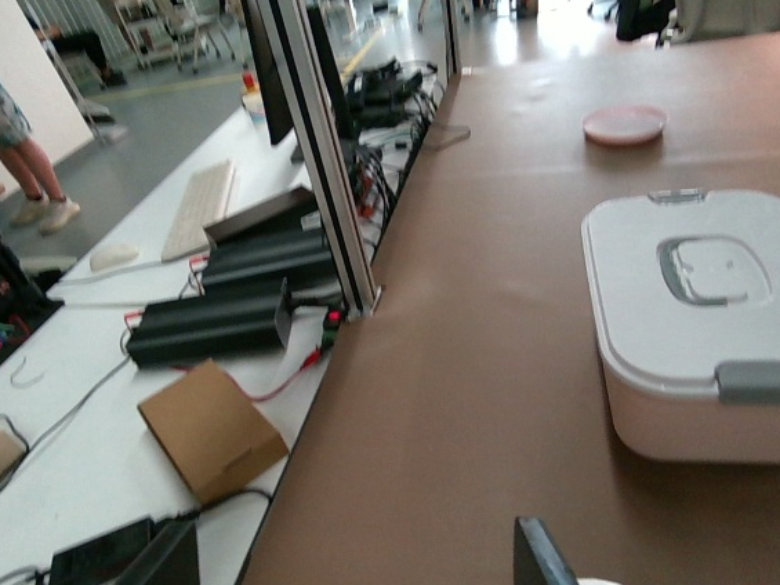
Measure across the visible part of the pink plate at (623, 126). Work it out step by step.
Physical size: about 16.8 cm
Opposite edges: (583, 125), (664, 125)
Apparent size = 664 - 583 = 81 px
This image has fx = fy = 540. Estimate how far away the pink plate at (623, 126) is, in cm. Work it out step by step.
Depth = focal length * physical size / apparent size = 540 * 16.8 / 81 = 112.0 cm
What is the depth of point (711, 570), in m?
0.47
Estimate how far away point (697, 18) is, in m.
2.21
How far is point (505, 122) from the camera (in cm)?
136.7
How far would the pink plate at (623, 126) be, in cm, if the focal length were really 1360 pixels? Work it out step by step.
Depth = focal length * physical size / apparent size = 1360 * 16.8 / 81 = 282.1 cm
